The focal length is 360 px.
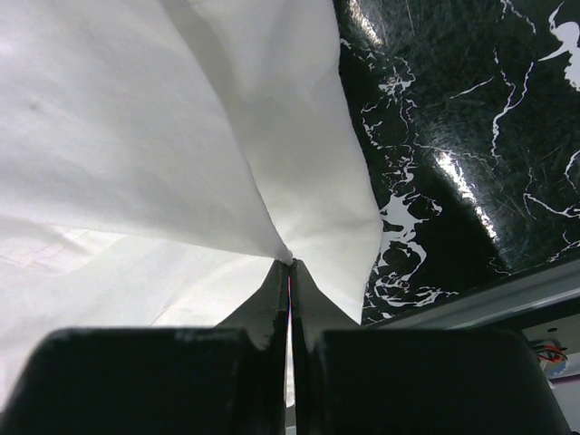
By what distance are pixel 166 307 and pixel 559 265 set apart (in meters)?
0.253

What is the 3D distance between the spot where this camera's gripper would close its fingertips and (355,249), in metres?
0.062

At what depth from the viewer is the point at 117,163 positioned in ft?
0.513

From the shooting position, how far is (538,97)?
0.138 m

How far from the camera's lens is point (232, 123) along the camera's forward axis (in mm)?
145

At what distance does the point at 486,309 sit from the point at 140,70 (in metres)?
0.264

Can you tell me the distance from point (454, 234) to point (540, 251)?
2.26 inches

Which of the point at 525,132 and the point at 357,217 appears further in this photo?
the point at 357,217

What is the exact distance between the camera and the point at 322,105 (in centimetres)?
13.8

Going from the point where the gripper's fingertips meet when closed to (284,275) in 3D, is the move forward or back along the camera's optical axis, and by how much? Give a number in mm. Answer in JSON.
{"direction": "back", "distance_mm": 25}

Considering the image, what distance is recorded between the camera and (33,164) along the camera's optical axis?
0.511 ft

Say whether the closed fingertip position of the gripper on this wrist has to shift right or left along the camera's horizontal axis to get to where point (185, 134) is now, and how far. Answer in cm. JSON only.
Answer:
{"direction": "left", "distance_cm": 4.3}

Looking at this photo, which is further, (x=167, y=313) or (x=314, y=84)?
(x=167, y=313)

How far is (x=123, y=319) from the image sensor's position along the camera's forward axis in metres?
0.248

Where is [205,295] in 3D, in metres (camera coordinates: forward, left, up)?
(0.231, 0.058, -0.049)

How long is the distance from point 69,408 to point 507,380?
0.038 meters

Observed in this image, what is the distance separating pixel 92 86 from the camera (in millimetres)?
133

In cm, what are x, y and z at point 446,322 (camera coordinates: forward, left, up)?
(27.3, -11.8, -7.8)

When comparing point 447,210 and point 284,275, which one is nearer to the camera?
point 284,275

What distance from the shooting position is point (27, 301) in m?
0.235

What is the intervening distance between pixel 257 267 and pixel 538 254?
0.546ft

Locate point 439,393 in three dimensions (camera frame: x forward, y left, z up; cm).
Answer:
(3.1, -1.3, -1.5)

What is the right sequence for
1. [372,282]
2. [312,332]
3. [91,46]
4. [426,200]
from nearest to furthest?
[312,332] → [91,46] → [426,200] → [372,282]

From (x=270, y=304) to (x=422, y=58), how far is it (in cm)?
10.3

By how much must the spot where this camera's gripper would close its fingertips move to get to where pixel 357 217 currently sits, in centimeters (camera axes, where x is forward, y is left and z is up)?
(3.2, -3.4, 2.2)

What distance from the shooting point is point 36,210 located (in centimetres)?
17.1

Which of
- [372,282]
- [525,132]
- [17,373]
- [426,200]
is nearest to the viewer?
[525,132]
